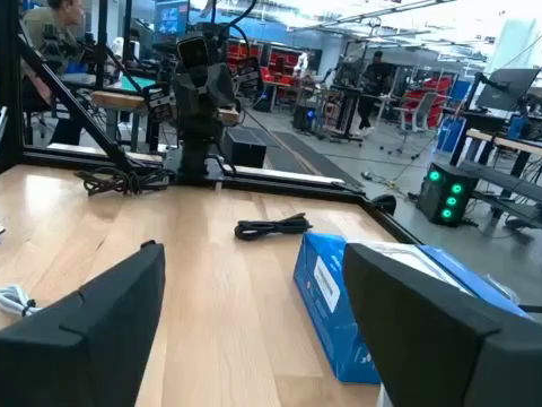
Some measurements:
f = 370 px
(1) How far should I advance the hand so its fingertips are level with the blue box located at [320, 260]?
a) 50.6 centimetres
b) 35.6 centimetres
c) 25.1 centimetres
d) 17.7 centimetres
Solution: c) 25.1 centimetres
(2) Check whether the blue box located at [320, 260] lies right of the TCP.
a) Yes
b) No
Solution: a) Yes
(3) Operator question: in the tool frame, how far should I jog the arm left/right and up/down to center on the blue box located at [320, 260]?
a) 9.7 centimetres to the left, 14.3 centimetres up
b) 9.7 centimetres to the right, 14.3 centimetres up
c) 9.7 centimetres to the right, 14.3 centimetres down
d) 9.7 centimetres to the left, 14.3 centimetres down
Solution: c) 9.7 centimetres to the right, 14.3 centimetres down
